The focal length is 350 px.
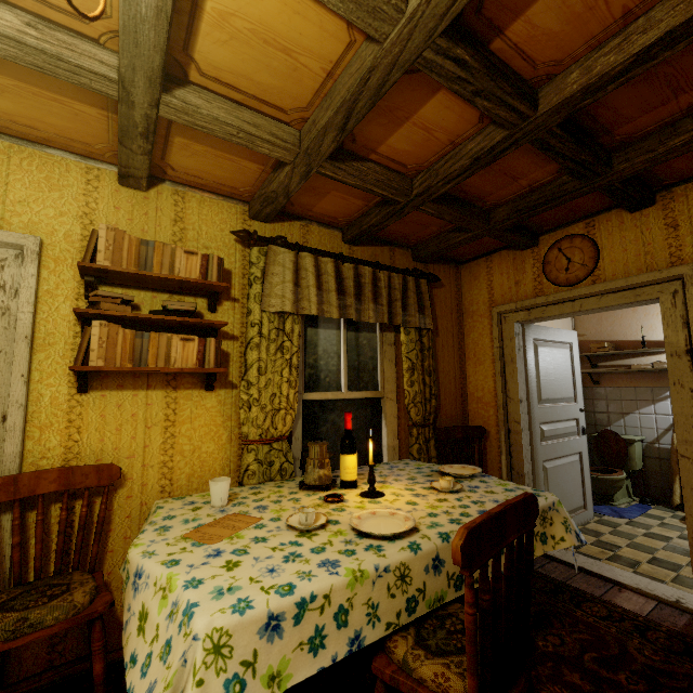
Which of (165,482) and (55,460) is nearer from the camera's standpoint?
(55,460)

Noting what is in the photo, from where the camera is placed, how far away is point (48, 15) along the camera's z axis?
51.8 inches

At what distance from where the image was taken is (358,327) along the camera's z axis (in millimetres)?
3191

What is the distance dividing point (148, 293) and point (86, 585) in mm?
1574

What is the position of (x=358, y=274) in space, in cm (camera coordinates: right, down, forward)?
(10, -61, 292)

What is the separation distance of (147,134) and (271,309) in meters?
1.18

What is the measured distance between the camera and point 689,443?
91.7 inches

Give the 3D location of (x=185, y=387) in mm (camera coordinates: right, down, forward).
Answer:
(-1060, 268, 2285)

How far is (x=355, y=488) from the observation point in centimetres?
218

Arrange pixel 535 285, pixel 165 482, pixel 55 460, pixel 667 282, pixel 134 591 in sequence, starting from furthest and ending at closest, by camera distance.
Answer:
pixel 535 285 > pixel 667 282 > pixel 165 482 > pixel 55 460 > pixel 134 591

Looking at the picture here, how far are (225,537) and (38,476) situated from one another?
1061mm

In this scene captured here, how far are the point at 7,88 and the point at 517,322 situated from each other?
12.6 feet

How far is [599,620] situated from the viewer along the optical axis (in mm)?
2207

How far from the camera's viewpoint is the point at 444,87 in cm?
165

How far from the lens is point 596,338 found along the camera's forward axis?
515 cm

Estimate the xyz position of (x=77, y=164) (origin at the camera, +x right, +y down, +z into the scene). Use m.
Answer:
(-1.62, -1.10, 2.09)

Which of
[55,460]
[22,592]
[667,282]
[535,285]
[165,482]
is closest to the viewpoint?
[22,592]

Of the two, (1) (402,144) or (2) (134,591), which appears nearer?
(2) (134,591)

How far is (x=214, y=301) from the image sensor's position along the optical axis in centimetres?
237

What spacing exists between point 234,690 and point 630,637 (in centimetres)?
243

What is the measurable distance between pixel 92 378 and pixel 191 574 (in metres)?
1.39

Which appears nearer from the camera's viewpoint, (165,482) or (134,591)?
(134,591)

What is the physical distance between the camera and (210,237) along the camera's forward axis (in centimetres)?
248
